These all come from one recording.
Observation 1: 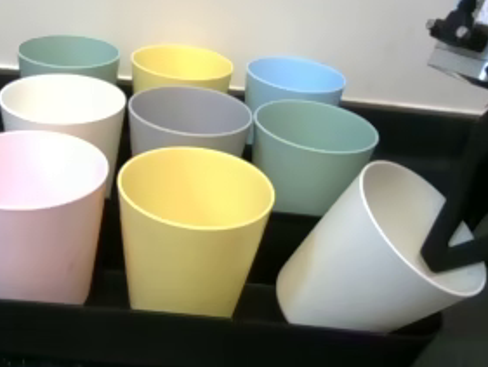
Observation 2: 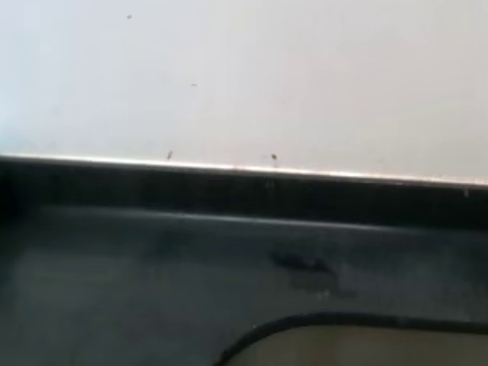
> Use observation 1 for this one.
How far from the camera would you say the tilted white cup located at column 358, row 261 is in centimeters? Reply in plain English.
Roughly 25.5 cm from the viewpoint.
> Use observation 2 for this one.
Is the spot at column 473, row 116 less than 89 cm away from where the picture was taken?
yes
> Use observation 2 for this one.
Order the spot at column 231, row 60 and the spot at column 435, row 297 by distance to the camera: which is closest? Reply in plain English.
The spot at column 435, row 297 sits closer.
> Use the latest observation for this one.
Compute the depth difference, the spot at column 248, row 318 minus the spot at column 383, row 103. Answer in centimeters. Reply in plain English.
Approximately -8.4 cm.
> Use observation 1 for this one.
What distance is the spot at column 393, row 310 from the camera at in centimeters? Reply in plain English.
Roughly 25.9 cm.
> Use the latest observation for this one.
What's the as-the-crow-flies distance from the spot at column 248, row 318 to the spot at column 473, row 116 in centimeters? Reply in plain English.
Straight line: 26.2 cm.
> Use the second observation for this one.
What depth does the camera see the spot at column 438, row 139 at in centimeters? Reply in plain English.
Roughly 46.9 cm.
